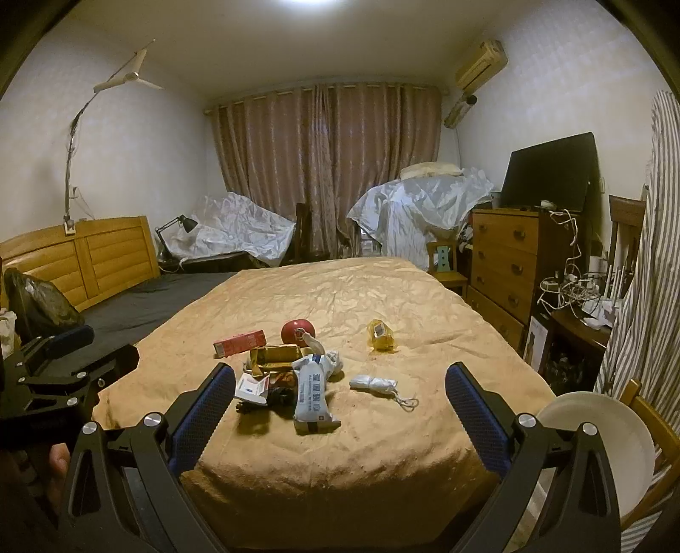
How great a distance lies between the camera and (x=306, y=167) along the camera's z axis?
2.562 metres

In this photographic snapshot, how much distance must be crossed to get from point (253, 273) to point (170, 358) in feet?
3.414

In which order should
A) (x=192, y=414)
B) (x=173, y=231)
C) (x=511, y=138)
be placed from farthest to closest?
(x=173, y=231) → (x=511, y=138) → (x=192, y=414)

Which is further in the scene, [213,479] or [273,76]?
[273,76]

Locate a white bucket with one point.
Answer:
(603, 430)

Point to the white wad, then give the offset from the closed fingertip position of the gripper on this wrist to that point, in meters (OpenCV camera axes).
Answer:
(374,384), offset (0.058, 0.127, 0.289)

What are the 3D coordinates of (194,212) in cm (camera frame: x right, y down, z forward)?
(-144.4, -74.5, 222.4)

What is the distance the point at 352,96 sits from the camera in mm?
2320

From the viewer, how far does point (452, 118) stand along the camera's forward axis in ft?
7.575

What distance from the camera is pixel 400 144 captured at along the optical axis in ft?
8.247

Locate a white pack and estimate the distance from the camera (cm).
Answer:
[312, 402], 33.5 cm

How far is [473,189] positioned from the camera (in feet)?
6.284

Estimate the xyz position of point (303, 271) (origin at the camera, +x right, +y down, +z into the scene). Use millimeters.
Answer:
(-202, -91, 1456)

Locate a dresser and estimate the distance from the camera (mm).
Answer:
(505,260), 1317 mm

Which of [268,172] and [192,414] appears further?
[268,172]

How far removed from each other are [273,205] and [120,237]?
1.688 metres

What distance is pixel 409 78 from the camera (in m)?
2.230

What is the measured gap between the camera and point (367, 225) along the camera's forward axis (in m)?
2.370

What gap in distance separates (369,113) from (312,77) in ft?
2.616

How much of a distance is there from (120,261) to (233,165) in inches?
69.68

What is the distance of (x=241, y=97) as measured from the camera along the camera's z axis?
229.9 cm
